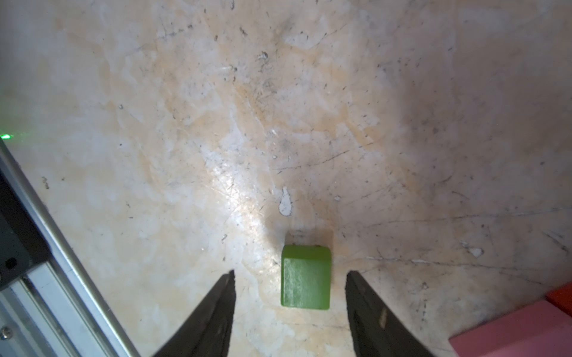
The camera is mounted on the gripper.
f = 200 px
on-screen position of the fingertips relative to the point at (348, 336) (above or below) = above
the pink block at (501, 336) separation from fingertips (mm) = 134
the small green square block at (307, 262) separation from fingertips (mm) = 27
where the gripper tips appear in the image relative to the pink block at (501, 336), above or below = above
